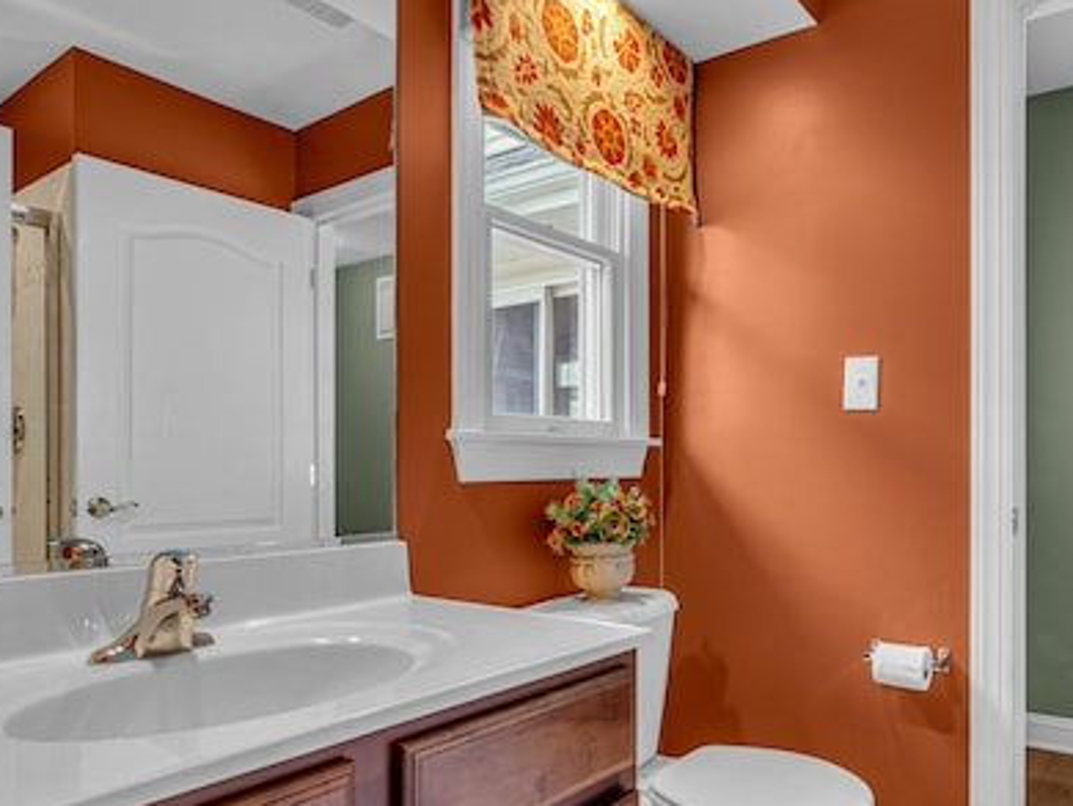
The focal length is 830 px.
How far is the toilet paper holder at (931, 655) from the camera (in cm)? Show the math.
Endpoints: (865, 652), (949, 661)
Actual size: about 18.7 cm
Apparent size = sqrt((949 - 865)^2 + (661 - 652)^2) = 84 px
Depth = focal length * actual size / apparent size = 830 * 18.7 / 84 = 184.8 cm
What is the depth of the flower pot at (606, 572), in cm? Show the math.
Endpoints: (569, 571), (634, 571)
Actual size: about 14.8 cm
Apparent size = 634 - 569 = 65 px
Depth = focal length * actual size / apparent size = 830 * 14.8 / 65 = 189.0 cm
